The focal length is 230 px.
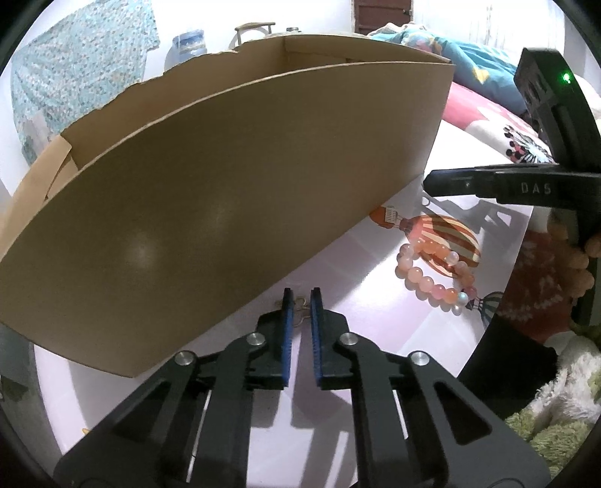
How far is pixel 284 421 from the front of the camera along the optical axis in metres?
0.091

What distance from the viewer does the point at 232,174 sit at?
6.6 cm

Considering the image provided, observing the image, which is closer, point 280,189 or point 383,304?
point 280,189

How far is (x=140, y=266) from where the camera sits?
0.062 m

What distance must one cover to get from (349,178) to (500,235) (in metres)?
0.160

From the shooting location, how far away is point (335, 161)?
96mm

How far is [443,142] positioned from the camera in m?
0.215

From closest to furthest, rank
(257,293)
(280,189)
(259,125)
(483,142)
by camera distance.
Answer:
1. (259,125)
2. (280,189)
3. (257,293)
4. (483,142)

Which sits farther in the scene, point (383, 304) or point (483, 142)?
point (483, 142)

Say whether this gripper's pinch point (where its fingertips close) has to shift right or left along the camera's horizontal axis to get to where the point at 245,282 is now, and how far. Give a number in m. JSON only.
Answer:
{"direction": "left", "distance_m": 0.029}

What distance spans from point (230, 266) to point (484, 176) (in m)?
0.160

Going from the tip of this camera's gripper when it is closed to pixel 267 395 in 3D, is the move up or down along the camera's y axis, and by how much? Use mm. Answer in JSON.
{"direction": "down", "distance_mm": 48}

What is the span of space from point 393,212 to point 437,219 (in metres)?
0.039

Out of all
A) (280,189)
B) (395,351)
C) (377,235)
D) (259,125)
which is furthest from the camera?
(377,235)

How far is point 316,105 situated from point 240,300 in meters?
0.104

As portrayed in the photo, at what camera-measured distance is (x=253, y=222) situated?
0.289ft

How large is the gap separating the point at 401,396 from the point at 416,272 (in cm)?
8.4

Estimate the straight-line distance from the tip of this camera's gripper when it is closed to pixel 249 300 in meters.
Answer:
0.031

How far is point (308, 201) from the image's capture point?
0.103 m

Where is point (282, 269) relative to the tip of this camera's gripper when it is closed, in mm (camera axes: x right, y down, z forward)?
(-11, -17, 1)

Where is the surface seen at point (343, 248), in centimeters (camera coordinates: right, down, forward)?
(2.8, 0.6, 15.3)

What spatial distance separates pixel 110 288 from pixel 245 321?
0.269ft

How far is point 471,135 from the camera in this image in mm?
234

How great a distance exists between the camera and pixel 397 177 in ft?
0.524

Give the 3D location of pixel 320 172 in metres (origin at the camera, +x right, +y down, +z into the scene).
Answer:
(0.008, -0.028, 0.095)

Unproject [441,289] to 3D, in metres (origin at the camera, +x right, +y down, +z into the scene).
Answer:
(0.086, 0.031, 0.122)
